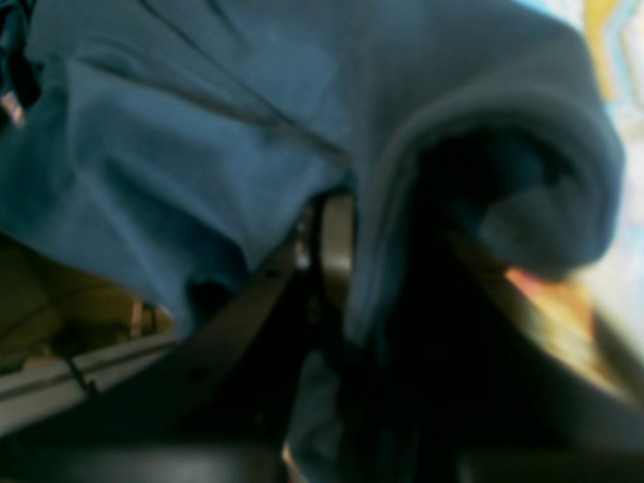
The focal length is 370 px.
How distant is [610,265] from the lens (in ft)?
0.265

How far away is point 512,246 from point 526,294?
13mm

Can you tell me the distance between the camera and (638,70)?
0.250 ft

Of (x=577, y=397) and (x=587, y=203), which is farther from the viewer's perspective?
(x=587, y=203)

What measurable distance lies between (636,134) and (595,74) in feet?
0.054

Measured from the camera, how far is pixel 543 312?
0.286ft

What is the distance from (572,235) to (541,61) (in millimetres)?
41

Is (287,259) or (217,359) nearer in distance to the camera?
(217,359)

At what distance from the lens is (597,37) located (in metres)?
0.080

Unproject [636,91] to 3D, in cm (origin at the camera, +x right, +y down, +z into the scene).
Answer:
(7.2, -3.4, 7.7)

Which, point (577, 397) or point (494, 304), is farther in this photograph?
point (494, 304)

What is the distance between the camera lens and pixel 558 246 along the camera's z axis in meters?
0.083

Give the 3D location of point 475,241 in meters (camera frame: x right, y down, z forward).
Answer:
(0.041, 0.000, 0.095)

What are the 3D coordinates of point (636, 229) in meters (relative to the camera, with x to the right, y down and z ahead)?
(0.073, -0.003, 0.078)

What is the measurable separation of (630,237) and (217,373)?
92 mm

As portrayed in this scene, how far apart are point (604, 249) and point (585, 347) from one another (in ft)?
0.087

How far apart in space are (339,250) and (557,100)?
6.0 centimetres

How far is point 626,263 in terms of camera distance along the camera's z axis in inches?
3.15

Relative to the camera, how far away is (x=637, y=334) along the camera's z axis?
80 millimetres

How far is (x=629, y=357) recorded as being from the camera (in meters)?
0.082

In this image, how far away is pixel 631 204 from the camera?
0.250ft
